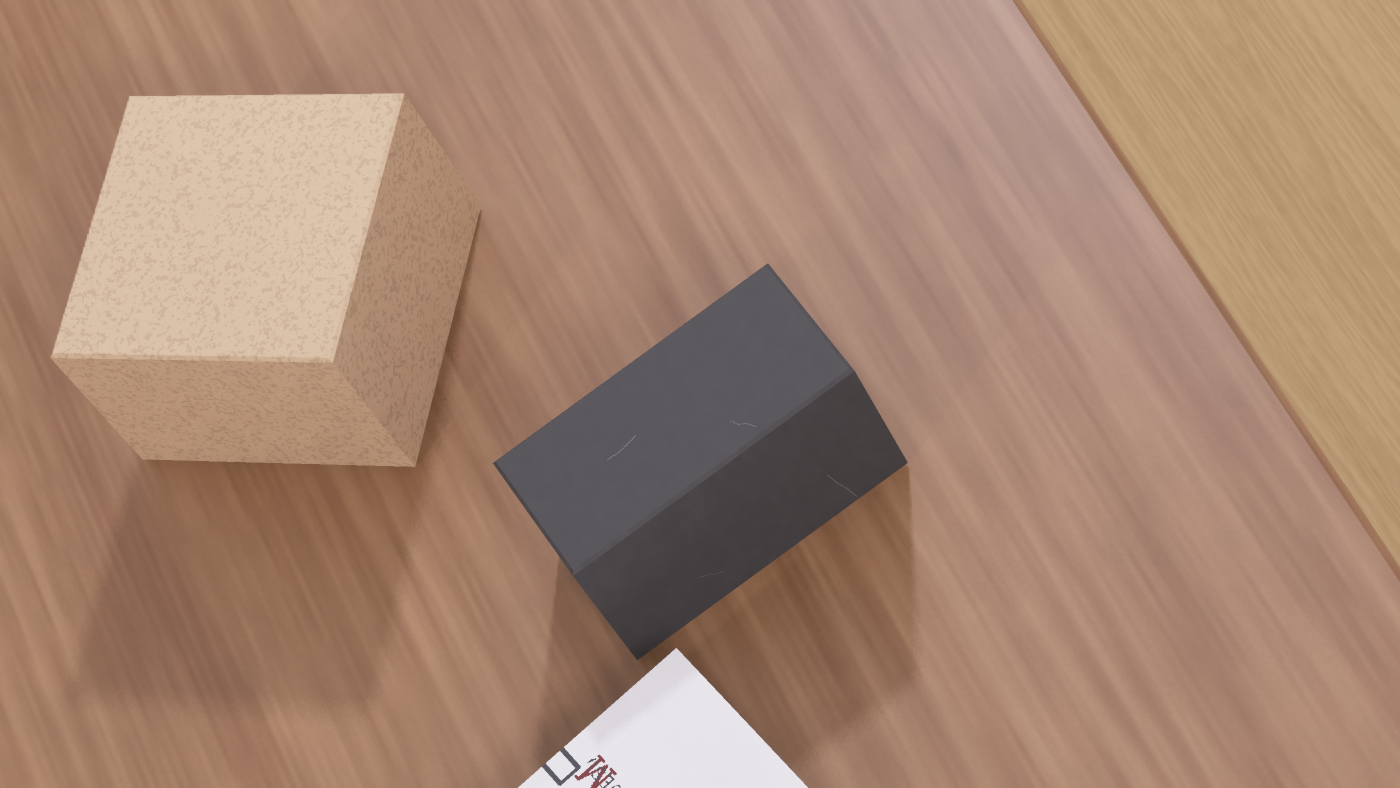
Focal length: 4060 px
Let's figure out how wide the box near column 269, row 279 is. Report lengths in inches. No need to be exact.
=> Something like 4 inches.
